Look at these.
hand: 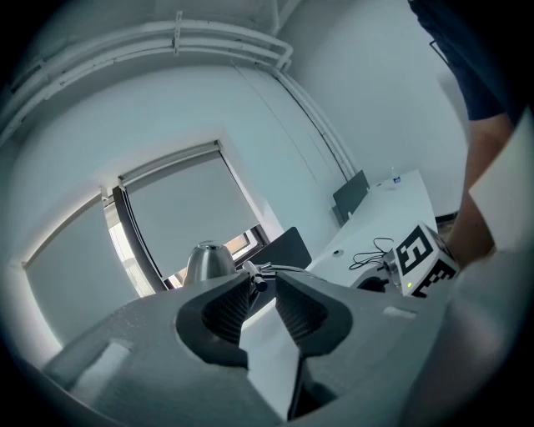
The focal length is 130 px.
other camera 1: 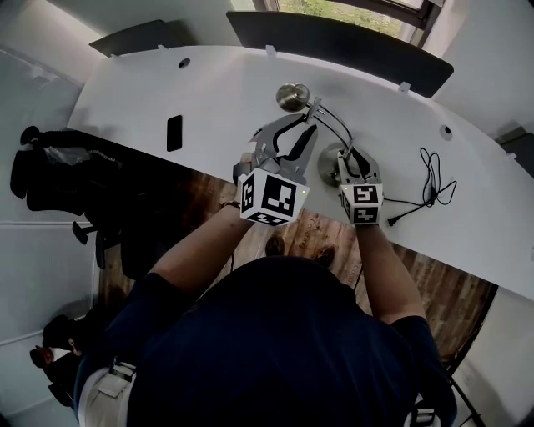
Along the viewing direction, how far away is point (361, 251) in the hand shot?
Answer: 52.5 cm
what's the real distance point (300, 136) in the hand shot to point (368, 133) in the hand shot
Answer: 82.9 cm
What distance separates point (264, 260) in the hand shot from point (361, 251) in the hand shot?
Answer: 48.7 cm
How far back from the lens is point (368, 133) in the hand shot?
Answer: 102.4 cm
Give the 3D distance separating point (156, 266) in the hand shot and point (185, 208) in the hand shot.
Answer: 38.4 cm
